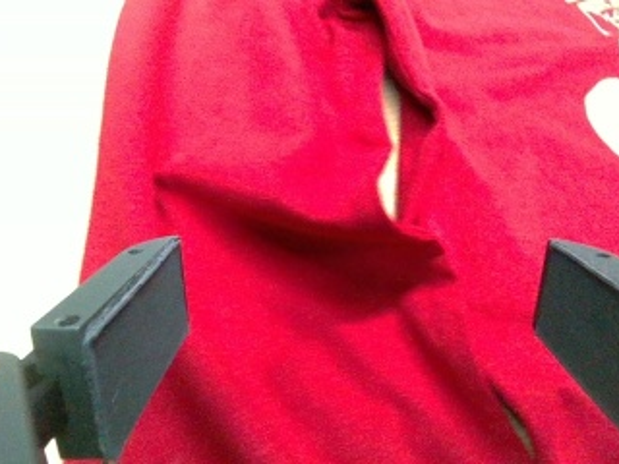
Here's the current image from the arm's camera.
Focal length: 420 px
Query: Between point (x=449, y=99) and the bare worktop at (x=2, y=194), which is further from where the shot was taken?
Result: My answer is point (x=449, y=99).
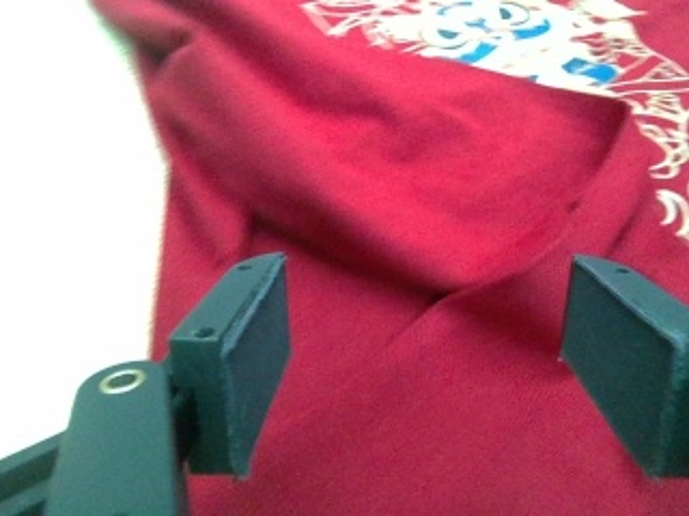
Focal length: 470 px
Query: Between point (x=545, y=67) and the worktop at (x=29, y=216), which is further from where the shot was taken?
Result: My answer is point (x=545, y=67).
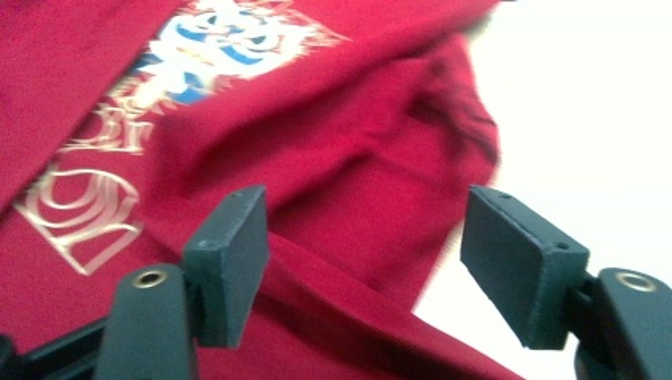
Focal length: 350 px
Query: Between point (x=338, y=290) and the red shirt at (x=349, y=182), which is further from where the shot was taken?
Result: My answer is the red shirt at (x=349, y=182).
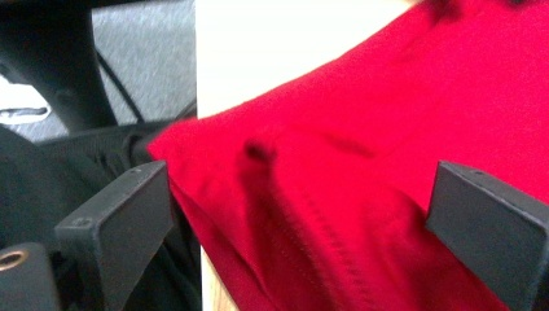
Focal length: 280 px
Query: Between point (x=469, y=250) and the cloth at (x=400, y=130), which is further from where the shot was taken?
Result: My answer is the cloth at (x=400, y=130).
